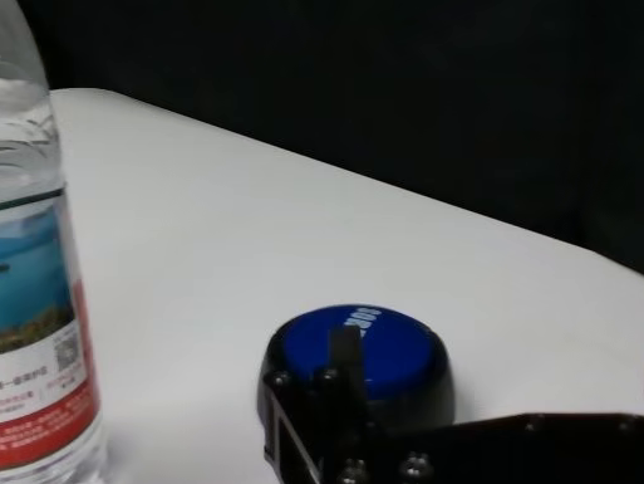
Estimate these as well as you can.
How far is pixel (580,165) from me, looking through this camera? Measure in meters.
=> Estimated at 0.506 m.
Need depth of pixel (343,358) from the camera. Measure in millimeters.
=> It's about 154 mm away.
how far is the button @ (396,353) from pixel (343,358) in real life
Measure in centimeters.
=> It's about 16.9 cm.
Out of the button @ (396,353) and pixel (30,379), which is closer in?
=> Pretty sure it's pixel (30,379).
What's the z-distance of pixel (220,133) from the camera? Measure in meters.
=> 0.749 m from the camera.
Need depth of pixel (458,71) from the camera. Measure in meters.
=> Maybe 0.526 m.
